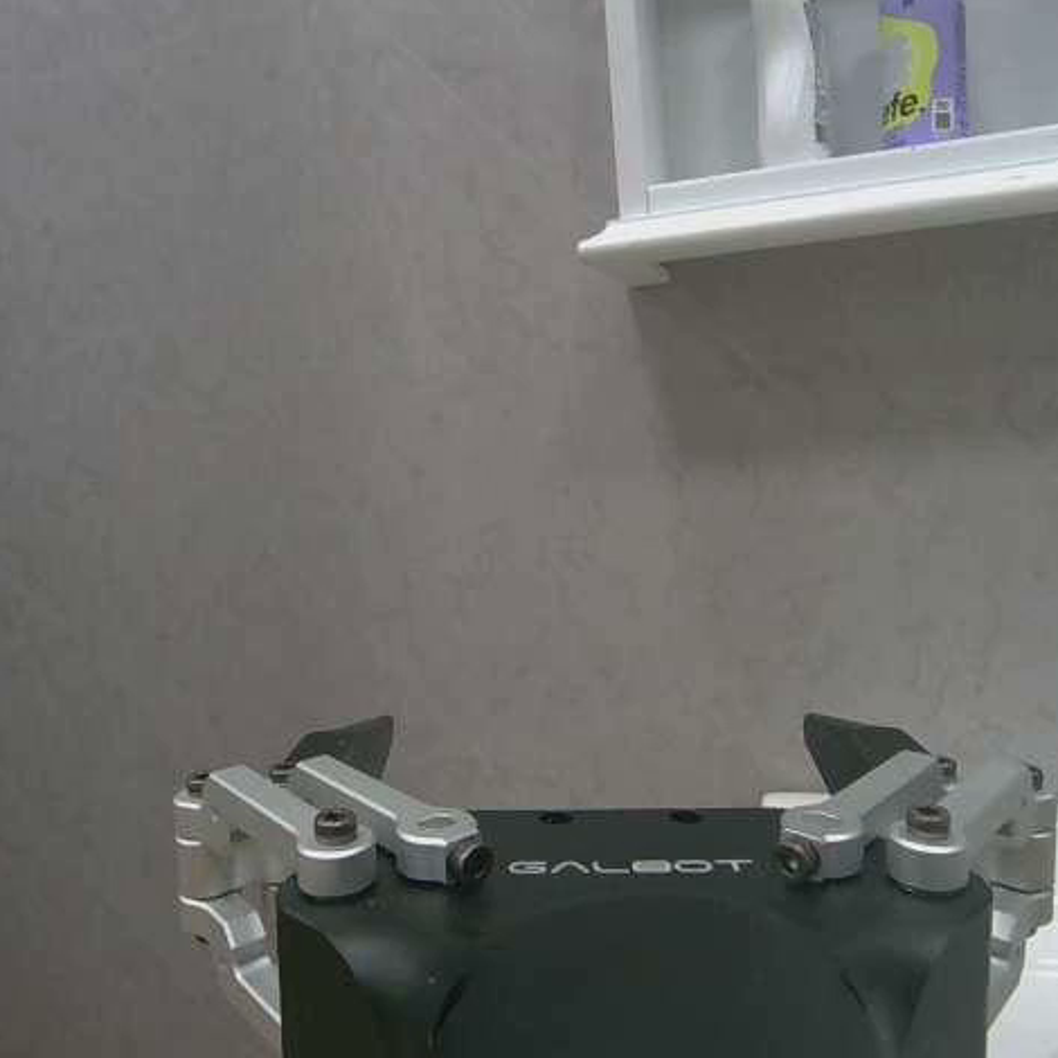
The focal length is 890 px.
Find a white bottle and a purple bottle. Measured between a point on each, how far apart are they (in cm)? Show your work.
White bottle: pixel (793, 79), depth ≈ 50.0 cm
Purple bottle: pixel (924, 10), depth ≈ 47.3 cm
Offset in the image plane ≈ 6.8 cm
Depth offset = 50.0 - 47.3 = 2.7 cm
Distance = √(offset in the image plane² + depth offset²) = √(6.8² + 2.7²) = 7.3 cm
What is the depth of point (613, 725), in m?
0.67
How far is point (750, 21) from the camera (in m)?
0.57
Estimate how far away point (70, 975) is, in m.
0.89
